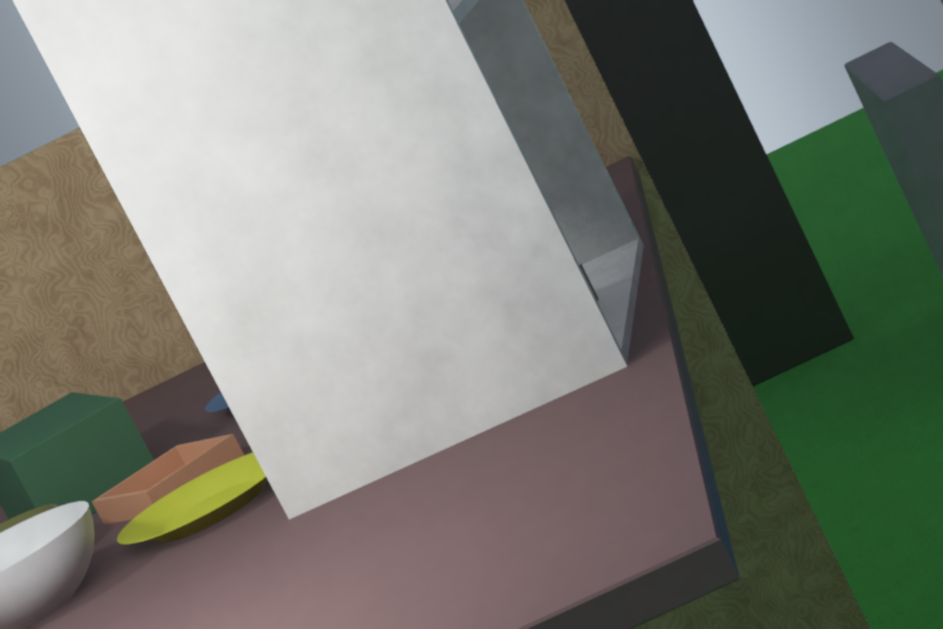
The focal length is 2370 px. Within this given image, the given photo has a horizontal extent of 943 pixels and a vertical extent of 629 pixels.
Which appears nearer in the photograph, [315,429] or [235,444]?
[315,429]

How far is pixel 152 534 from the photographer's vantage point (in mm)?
2128

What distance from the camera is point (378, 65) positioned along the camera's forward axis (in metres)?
1.864

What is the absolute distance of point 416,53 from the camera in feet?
6.097

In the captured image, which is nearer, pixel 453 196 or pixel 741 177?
pixel 453 196

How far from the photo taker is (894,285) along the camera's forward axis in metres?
4.728

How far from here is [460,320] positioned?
1908mm

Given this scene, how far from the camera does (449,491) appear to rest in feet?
5.901

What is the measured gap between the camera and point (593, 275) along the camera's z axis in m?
2.255

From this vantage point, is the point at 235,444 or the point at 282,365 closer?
the point at 282,365

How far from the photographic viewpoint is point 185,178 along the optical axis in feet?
6.240

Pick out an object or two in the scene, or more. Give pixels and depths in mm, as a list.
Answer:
- plate [198, 503]: 2174 mm
- tray [133, 487]: 2337 mm

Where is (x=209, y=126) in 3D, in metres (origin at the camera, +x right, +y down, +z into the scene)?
(-0.209, -0.150, 1.889)

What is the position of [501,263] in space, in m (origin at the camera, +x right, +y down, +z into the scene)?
(0.024, -0.040, 1.893)

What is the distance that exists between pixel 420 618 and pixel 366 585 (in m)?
0.141

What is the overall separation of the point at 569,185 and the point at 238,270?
499mm

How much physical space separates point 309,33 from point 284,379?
28.4 cm

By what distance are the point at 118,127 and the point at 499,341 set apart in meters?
0.350
